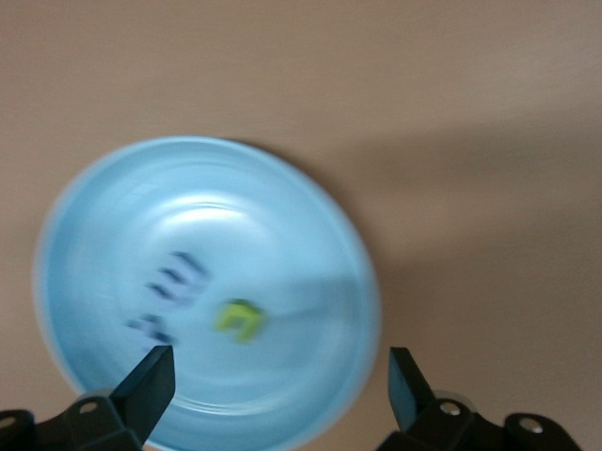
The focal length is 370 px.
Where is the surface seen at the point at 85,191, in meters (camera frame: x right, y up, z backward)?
(-0.124, 0.022, -0.205)

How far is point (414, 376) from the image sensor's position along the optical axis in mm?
124

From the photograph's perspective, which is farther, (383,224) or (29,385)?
(29,385)

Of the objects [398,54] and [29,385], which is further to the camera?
[29,385]

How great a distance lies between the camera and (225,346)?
234 millimetres

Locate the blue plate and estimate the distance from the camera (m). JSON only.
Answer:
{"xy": [310, 235], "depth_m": 0.210}

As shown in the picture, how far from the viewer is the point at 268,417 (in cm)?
23.0

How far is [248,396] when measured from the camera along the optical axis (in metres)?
0.237

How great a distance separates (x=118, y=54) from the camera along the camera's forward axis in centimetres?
21.0

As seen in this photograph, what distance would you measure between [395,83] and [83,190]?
0.183 m

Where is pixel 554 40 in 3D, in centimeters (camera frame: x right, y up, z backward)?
(12.7, 9.6, -18.4)

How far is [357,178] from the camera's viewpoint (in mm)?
208

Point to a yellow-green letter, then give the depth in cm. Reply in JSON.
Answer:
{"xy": [241, 318], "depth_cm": 22.4}

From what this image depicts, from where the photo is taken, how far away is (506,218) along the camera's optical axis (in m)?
0.204

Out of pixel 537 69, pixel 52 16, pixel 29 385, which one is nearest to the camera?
pixel 537 69

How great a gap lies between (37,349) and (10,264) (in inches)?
2.50

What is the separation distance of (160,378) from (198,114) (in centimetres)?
14.4

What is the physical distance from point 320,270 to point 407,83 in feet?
0.375

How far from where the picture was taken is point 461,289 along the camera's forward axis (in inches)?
8.45
